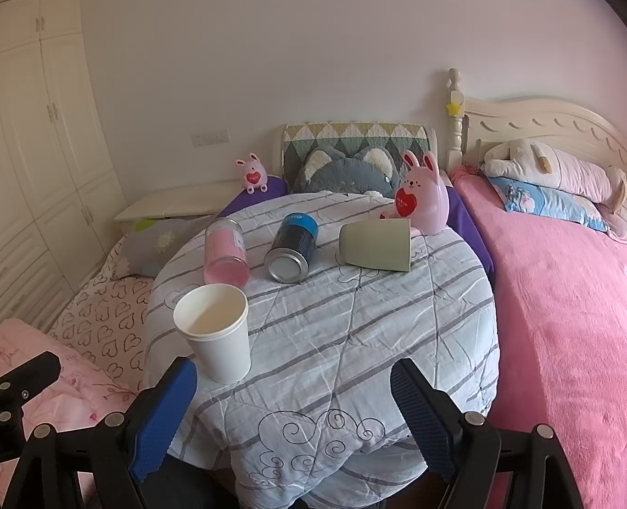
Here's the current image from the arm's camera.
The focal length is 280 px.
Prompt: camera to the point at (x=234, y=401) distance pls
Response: around 25 cm

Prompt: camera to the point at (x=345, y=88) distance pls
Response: around 117 cm

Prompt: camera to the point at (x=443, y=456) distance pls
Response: around 6 cm

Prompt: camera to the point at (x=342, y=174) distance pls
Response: around 106 cm

